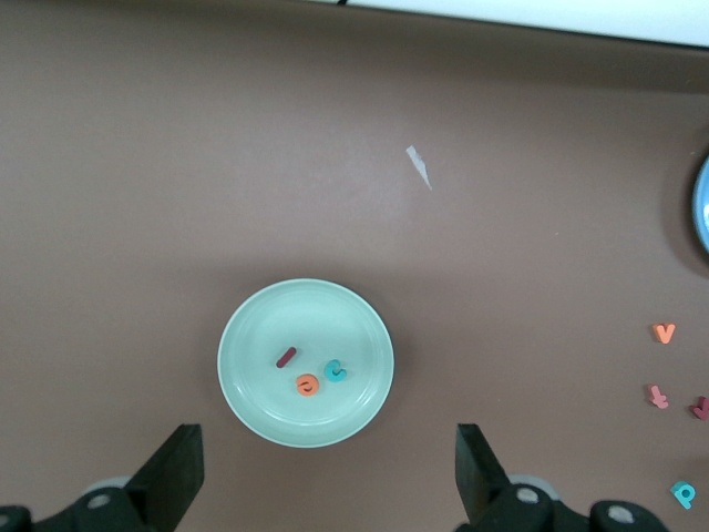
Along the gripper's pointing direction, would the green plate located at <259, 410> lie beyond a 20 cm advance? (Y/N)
Y
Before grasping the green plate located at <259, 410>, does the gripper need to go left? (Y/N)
Y
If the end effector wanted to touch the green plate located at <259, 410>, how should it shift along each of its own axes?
left 10.5 cm, down 13.0 cm, forward 32.5 cm
